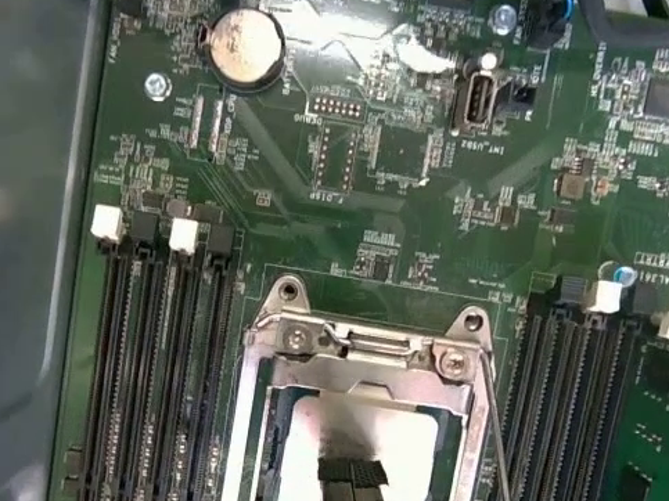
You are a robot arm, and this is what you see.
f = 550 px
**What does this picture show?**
It shows a green computer motherboard from above, with a processor in a metal socket frame, long black memory slots on both sides and a round coin battery near the top, while dark gripper tips reach in at the bottom.

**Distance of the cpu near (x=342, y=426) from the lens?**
15.9 centimetres

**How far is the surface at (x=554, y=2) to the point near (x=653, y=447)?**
12.3 centimetres

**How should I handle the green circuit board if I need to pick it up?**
Ground yourself against static first and hold the board by its edges, without touching the components.

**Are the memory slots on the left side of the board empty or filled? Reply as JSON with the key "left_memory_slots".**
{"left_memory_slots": "empty"}

